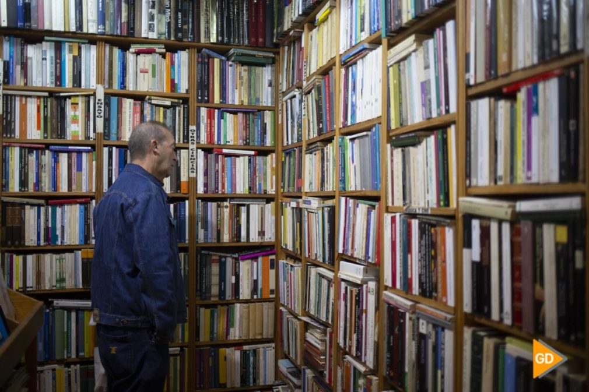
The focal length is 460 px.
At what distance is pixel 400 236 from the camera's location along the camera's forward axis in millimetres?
1655

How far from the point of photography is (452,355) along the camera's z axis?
138cm

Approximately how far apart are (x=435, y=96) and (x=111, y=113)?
225 cm

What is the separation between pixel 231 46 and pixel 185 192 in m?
1.05

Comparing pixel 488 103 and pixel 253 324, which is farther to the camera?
pixel 253 324

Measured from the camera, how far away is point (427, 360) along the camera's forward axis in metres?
1.49

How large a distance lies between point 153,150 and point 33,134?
1150mm

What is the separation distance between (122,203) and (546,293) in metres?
1.70

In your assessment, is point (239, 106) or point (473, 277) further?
point (239, 106)

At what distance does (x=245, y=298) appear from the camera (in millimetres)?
3248

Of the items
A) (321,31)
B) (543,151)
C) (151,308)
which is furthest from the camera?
(321,31)

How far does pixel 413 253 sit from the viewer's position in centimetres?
158

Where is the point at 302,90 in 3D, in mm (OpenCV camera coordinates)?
(50, -630, 2766)

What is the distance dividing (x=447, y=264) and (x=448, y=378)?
337 mm

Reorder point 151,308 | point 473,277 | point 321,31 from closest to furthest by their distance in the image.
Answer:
point 473,277 → point 151,308 → point 321,31

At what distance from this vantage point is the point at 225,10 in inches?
124

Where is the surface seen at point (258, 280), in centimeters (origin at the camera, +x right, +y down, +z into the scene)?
(-26, 60, 328)

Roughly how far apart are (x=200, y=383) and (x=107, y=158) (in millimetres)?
1631

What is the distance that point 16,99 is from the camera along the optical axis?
2877 millimetres

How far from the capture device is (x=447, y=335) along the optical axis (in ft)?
4.58

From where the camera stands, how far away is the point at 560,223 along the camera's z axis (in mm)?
1021

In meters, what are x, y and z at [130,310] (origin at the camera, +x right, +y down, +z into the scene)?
(-0.74, 0.51, 2.08)

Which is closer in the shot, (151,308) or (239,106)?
(151,308)
